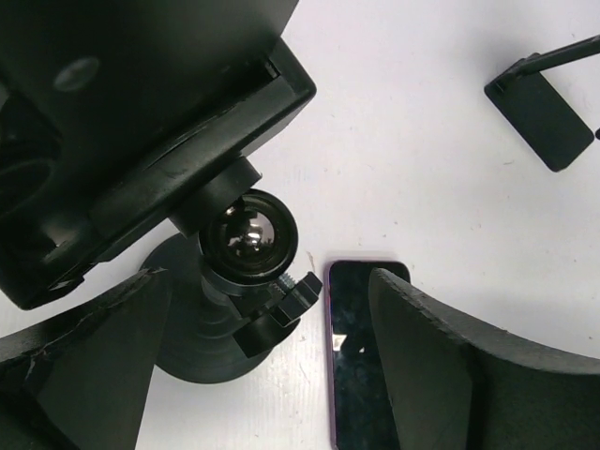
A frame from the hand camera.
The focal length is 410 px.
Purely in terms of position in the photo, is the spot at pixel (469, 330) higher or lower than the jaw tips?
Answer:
lower
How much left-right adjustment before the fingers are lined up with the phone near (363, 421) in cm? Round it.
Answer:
7 centimetres to the right
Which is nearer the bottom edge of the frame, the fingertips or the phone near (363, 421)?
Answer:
the phone near (363, 421)
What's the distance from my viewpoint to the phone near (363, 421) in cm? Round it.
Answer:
29 centimetres
